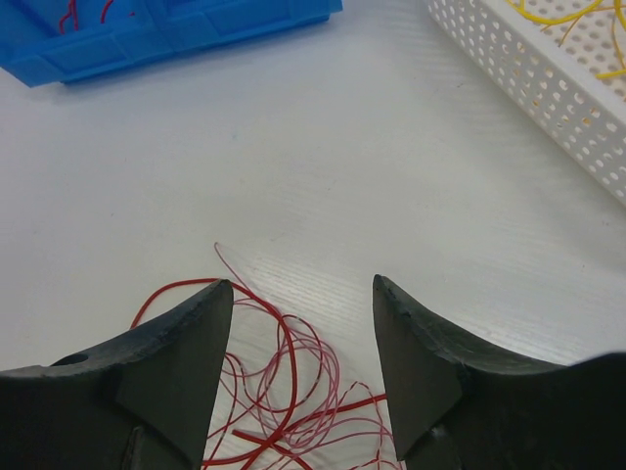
How far ahead of the fingertips is the blue bin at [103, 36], measured along the gripper's pointing direction? In m, please.
=> 0.256 metres.
Sideways move to line up with the blue bin, please. In m, please.
=> 0.172 metres left.
The white basket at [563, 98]: left or right of the hand?
=> Right.
Find the distance between the white basket and the camera. In m, please.
=> 0.222 metres.
